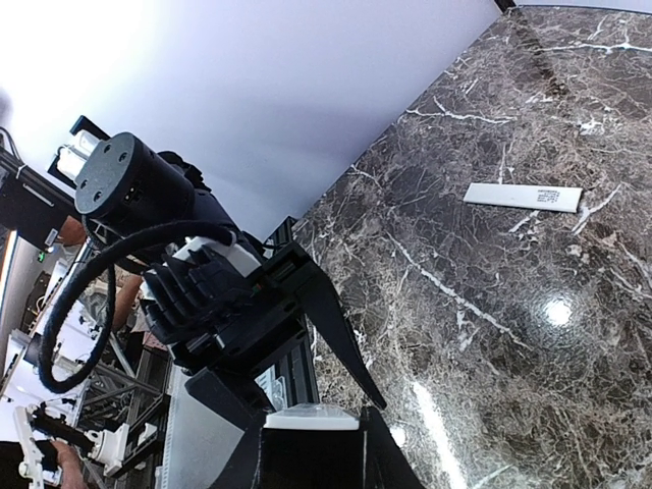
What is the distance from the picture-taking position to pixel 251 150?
0.702m

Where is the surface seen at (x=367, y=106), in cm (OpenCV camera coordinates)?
(10.5, -28.6, 67.7)

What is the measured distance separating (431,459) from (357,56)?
2.207ft

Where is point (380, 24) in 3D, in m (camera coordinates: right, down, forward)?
(0.128, -0.440, 0.595)

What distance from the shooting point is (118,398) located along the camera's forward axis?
2.860 m

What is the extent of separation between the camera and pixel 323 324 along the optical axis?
0.578 feet

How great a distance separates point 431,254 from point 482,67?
1.255 feet

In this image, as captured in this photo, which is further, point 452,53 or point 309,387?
point 452,53

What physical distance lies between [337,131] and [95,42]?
549mm

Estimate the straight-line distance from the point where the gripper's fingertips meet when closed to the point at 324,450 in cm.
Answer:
3.6

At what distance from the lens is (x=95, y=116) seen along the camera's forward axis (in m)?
0.609

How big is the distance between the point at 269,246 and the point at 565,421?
64.2 centimetres

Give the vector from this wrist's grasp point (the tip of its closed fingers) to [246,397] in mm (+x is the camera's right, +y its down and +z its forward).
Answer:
(-39, 32, 84)

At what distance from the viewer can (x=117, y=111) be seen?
612 mm

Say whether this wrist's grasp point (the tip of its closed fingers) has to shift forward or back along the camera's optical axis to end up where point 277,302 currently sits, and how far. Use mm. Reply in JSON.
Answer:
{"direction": "forward", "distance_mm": 90}

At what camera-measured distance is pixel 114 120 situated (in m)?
0.622

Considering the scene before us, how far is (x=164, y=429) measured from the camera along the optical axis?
2.324 ft

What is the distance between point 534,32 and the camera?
17.56 inches

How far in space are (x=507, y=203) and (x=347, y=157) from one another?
0.439 m

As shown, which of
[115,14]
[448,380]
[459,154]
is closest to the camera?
[448,380]

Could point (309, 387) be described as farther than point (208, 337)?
Yes

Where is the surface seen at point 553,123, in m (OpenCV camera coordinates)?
(0.288, -0.148, 0.339)

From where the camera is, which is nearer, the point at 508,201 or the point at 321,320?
the point at 321,320

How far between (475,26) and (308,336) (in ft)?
2.335

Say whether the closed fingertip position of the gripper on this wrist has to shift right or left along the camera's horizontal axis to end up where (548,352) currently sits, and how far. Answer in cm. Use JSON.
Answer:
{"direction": "right", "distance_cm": 18.9}

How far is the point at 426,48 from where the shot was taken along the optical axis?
24.51 inches

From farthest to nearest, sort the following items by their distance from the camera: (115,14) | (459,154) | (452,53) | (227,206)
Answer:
1. (227,206)
2. (452,53)
3. (115,14)
4. (459,154)
